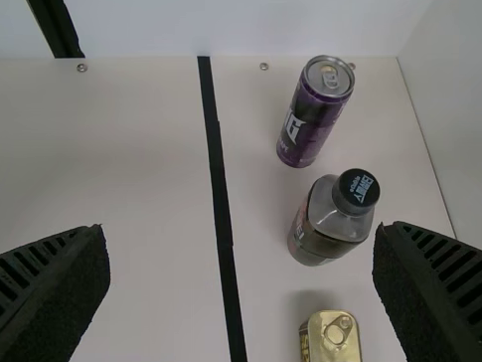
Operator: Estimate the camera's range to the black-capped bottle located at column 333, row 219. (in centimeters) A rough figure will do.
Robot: 37 centimeters.
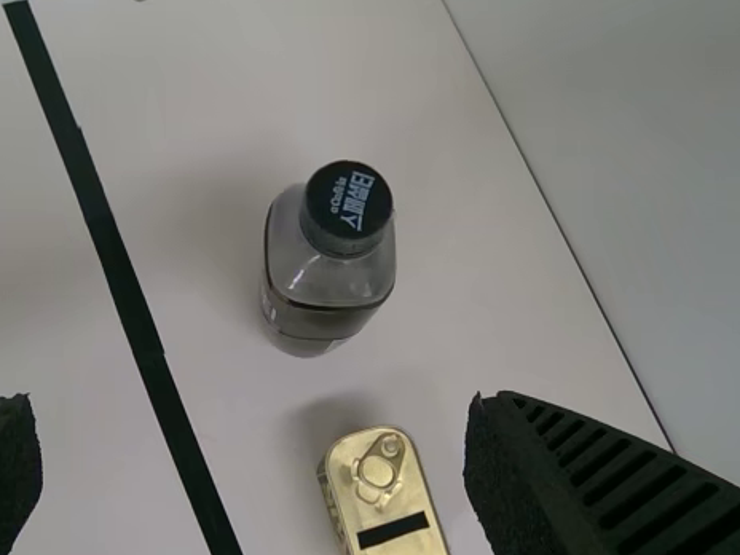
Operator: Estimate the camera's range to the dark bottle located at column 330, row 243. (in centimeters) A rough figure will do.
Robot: 27 centimeters.
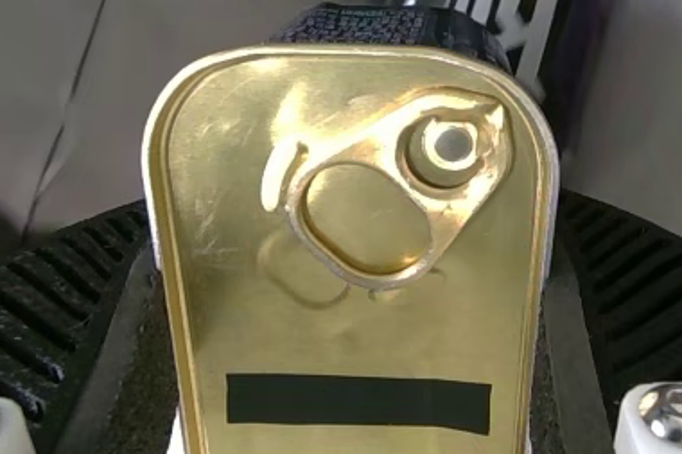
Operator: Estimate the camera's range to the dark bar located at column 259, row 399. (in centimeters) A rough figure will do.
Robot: 10 centimeters.
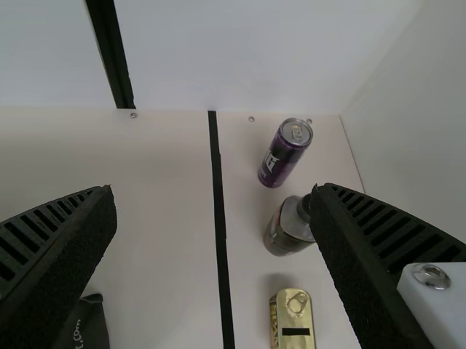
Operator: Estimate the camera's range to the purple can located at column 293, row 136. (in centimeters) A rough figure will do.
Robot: 45 centimeters.
